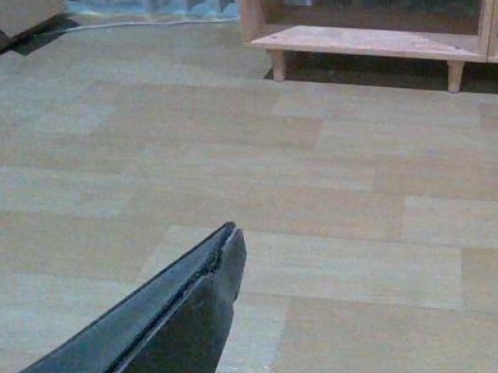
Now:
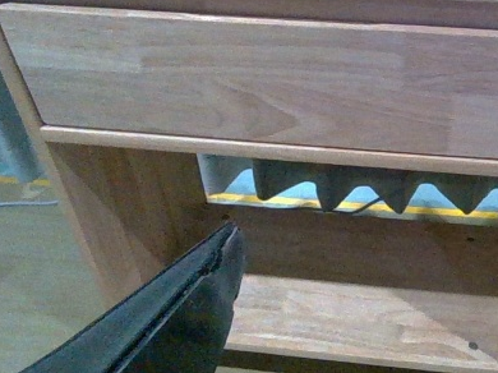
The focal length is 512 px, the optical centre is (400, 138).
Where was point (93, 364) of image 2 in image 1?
on the gripper
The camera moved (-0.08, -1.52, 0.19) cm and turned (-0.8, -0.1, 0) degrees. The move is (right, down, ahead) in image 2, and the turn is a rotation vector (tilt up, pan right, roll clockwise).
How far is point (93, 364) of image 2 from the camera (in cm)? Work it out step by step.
Same point in image 1: it moves with the camera, so can't triangulate
Estimated depth ≈ 6.3 cm
